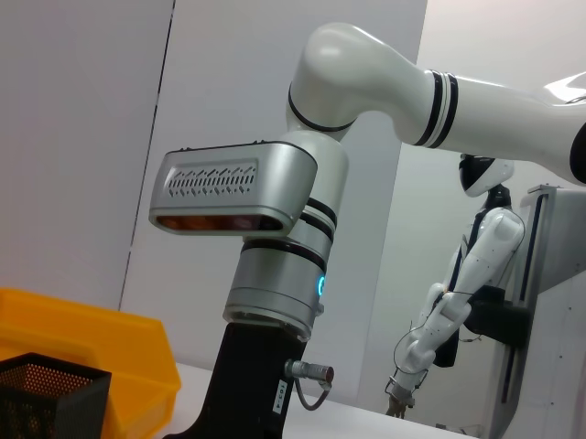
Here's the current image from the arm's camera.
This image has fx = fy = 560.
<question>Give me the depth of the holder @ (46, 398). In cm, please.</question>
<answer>I'd estimate 35.3 centimetres.</answer>
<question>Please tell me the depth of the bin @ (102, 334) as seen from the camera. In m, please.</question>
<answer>It's about 0.581 metres away.</answer>
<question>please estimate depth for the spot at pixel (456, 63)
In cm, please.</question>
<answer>Close to 252.1 centimetres.</answer>
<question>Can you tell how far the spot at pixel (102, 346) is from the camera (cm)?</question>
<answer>It's about 58.1 centimetres away.</answer>
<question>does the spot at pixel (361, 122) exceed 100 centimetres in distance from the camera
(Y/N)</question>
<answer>N.</answer>
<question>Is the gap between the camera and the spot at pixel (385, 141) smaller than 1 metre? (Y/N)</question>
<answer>Y.</answer>
